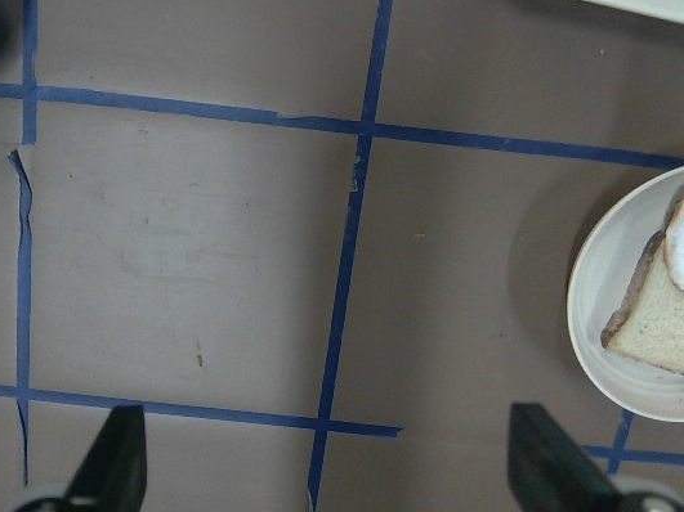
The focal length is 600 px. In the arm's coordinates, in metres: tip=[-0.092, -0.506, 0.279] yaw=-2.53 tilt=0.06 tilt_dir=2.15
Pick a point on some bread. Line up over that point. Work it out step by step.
Bread: pixel (646, 331)
Where the gripper would land: (295, 217)
Gap right in the image: about 0.257 m
Gap up in the image: about -0.087 m
Image right, in the arm's axes = (cos(yaw), sin(yaw)) = (cos(-2.53), sin(-2.53)) = (-0.819, -0.574)
Image up, in the arm's axes = (-sin(yaw), cos(yaw)) = (0.574, -0.819)
Move = gap right * image right + gap up * image up = 0.257 * (-0.819, -0.574) + (-0.087) * (0.574, -0.819) = (-0.260, -0.076) m
Target = tip + move = (-0.092, -0.506) + (-0.260, -0.076) = (-0.352, -0.582) m
Length of the move = sqrt((-0.260)^2 + (-0.076)^2) = 0.271 m
Lined up before the move (within 0.02 m)? 0.271 >= 0.02, so no
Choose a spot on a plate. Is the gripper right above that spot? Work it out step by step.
Plate: pixel (648, 390)
Where the gripper would land: (295, 217)
Gap right in the image: about 0.270 m
Gap up in the image: about -0.139 m
Image right, in the arm's axes = (cos(yaw), sin(yaw)) = (cos(-2.53), sin(-2.53)) = (-0.819, -0.574)
Image up, in the arm's axes = (-sin(yaw), cos(yaw)) = (0.574, -0.819)
Move = gap right * image right + gap up * image up = 0.270 * (-0.819, -0.574) + (-0.139) * (0.574, -0.819) = (-0.301, -0.041) m
Target = tip + move = (-0.092, -0.506) + (-0.301, -0.041) = (-0.393, -0.547) m
Length of the move = sqrt((-0.301)^2 + (-0.041)^2) = 0.304 m
Lined up (within 0.02 m)? 0.304 >= 0.02, so no
